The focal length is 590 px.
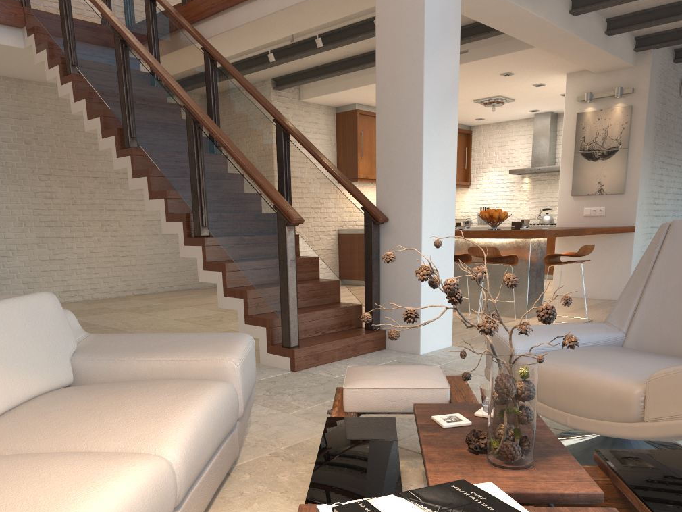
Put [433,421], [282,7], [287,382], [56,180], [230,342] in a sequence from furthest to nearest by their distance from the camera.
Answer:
[56,180] > [282,7] > [287,382] > [230,342] > [433,421]

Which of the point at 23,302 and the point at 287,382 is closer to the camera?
the point at 23,302

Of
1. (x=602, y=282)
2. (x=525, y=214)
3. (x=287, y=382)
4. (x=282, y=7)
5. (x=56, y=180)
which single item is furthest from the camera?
(x=525, y=214)

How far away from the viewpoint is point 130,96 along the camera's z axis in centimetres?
538

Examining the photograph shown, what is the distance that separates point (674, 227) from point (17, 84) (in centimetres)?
790

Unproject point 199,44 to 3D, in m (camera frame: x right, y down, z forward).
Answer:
(-1.48, -2.17, 6.68)

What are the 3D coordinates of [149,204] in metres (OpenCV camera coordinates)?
(-1.64, -0.43, 5.22)

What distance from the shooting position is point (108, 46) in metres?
5.57

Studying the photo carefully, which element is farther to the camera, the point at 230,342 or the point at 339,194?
the point at 339,194

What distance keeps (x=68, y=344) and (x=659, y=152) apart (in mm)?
7645

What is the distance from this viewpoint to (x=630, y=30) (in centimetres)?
659

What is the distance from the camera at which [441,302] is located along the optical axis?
15.5 ft

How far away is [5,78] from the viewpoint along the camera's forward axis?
25.8 feet

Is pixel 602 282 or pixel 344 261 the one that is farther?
pixel 602 282

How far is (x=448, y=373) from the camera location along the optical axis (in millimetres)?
3942

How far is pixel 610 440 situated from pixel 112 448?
2.01m

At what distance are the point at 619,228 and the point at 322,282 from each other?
400cm

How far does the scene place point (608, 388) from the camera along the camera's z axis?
214 centimetres

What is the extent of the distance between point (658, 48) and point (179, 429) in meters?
7.66

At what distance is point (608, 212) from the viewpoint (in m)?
7.62

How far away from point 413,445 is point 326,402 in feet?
2.66

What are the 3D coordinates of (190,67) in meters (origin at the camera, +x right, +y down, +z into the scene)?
(-1.50, -1.84, 6.29)

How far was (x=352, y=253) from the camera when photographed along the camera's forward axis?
4901 millimetres
